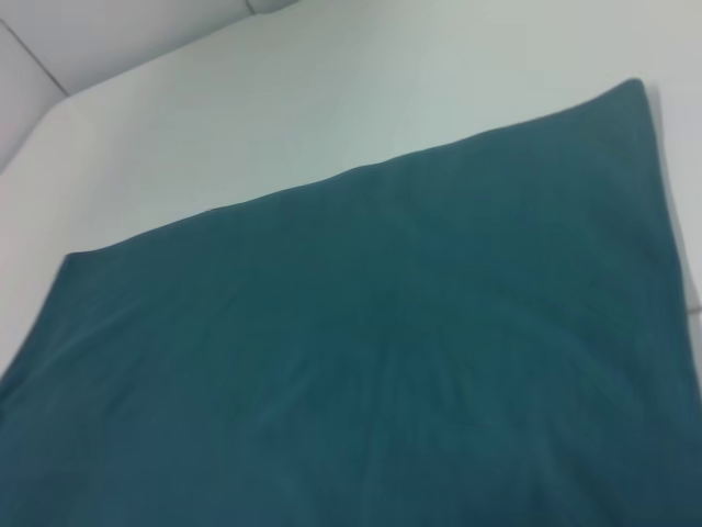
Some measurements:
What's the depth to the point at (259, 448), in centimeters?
Somewhere near 38.0 cm.
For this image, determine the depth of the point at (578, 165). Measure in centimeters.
It's about 41.2 cm away.
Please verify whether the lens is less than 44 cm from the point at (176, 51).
no
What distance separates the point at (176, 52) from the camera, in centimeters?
I'd say 94.3 cm.
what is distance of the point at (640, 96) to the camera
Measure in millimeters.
That's 427 mm.
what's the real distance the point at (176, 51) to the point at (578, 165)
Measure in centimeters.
Estimated: 70.6 cm.
